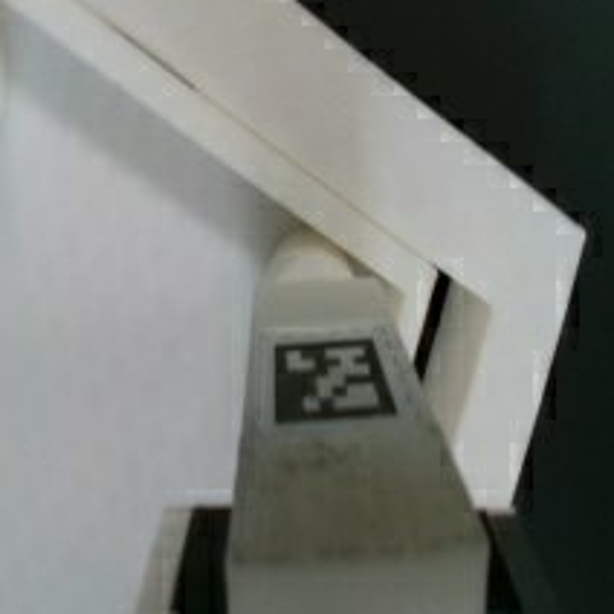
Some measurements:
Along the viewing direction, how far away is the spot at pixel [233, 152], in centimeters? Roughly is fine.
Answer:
11
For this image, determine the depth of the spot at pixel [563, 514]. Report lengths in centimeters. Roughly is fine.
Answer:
16
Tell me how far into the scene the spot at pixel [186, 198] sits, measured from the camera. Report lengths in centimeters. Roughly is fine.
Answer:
14
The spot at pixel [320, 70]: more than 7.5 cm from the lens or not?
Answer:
Yes.
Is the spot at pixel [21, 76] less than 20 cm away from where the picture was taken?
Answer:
Yes.
